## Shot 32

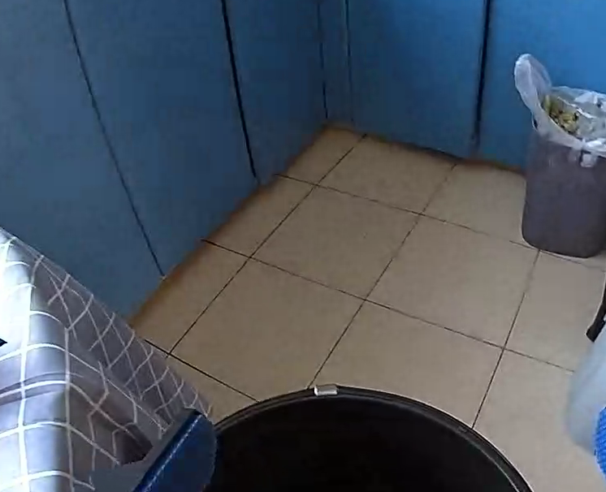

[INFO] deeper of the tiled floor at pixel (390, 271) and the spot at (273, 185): The spot at (273, 185)
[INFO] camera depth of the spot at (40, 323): 25.3 centimetres
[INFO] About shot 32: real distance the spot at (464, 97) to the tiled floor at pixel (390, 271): 49.1 centimetres
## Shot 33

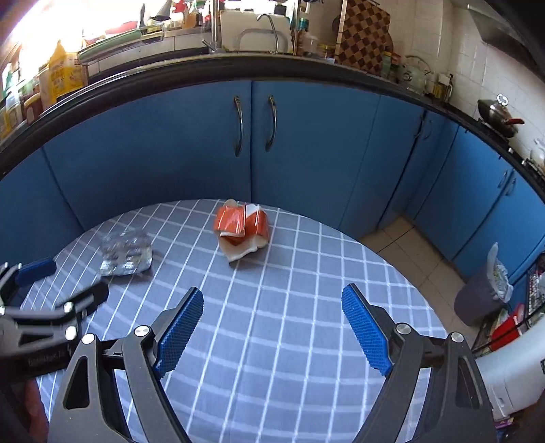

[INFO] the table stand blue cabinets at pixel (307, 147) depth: 44.0 centimetres
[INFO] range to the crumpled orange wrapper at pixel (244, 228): 19.6 centimetres
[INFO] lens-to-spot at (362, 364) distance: 14.2 centimetres
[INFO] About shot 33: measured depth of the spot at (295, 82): 31.4 centimetres
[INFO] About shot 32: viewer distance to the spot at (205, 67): 98.6 centimetres
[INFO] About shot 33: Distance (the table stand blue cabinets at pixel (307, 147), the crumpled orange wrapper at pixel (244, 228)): 32.5 centimetres
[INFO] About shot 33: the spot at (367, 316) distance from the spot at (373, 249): 105.3 centimetres
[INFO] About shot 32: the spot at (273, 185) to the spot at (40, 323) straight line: 110.3 centimetres
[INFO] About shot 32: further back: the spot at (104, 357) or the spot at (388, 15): The spot at (388, 15)
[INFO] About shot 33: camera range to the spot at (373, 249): 101.3 centimetres
